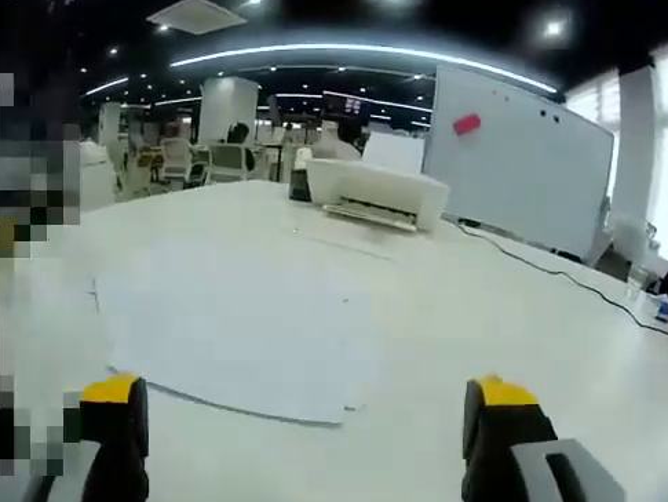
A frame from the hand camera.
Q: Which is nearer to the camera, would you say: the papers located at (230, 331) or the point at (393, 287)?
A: The papers located at (230, 331)
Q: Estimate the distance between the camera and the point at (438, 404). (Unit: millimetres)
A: 219 millimetres
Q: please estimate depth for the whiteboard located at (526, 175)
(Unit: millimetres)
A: 934 millimetres
